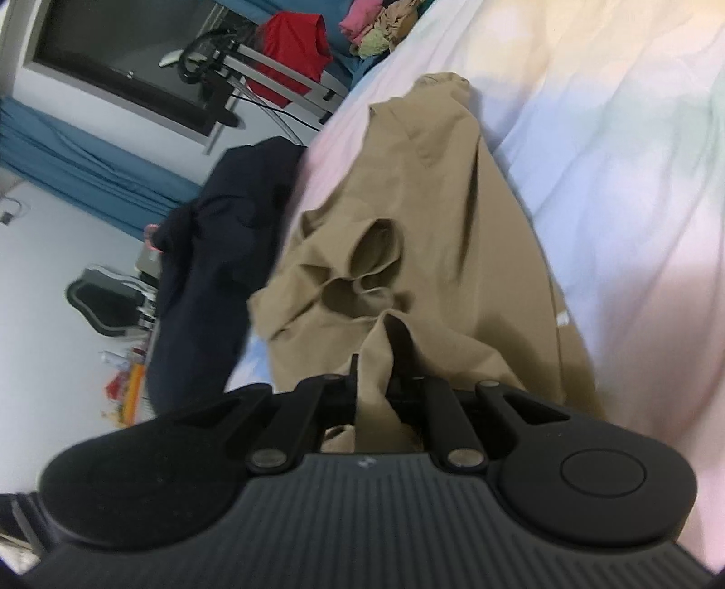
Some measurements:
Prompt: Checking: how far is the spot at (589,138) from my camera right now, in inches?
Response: I'd say 6.7 in.

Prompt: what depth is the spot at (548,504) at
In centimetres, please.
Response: The spot at (548,504) sits about 4.2 cm away.

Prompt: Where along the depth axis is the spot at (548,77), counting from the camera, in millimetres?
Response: 208 mm or so.

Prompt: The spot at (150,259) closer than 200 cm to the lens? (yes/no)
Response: Yes.

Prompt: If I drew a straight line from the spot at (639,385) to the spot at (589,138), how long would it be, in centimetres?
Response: Around 15.4 cm.

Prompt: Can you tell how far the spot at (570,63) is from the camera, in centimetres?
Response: Roughly 19.1 cm from the viewpoint.

